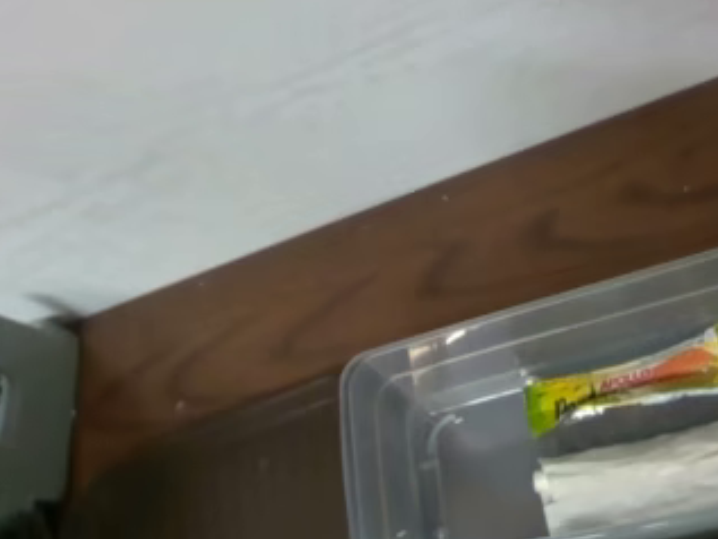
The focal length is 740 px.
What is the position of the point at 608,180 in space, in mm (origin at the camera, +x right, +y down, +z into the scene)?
(189, -67, 546)

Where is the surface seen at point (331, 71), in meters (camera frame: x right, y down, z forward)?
(-0.017, -0.135, 0.514)

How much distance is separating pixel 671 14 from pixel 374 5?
205mm

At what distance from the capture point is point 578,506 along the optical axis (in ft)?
1.381

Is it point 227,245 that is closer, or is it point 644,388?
point 644,388

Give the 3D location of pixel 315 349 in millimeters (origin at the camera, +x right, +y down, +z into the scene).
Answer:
(-33, 65, 592)

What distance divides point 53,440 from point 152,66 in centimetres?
34.5

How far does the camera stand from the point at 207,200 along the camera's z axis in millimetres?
610

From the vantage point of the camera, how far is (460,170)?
60.9 centimetres

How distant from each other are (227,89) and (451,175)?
19.7cm

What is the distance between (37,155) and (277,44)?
20.1 cm

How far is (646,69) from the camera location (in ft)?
1.757

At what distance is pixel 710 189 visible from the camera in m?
0.505

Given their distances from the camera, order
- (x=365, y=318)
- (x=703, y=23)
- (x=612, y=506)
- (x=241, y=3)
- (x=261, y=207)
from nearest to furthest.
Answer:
1. (x=612, y=506)
2. (x=241, y=3)
3. (x=703, y=23)
4. (x=365, y=318)
5. (x=261, y=207)

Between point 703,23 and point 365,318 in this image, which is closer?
point 703,23

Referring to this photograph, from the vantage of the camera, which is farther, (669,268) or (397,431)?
(397,431)

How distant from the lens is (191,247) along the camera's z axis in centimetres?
65.9

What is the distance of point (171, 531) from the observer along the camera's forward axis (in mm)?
572

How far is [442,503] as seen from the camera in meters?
0.481

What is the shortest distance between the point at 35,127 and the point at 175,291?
209mm

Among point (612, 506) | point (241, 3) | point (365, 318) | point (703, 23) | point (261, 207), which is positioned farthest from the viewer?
point (261, 207)

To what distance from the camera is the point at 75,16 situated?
466mm

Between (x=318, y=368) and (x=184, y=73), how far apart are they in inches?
9.35
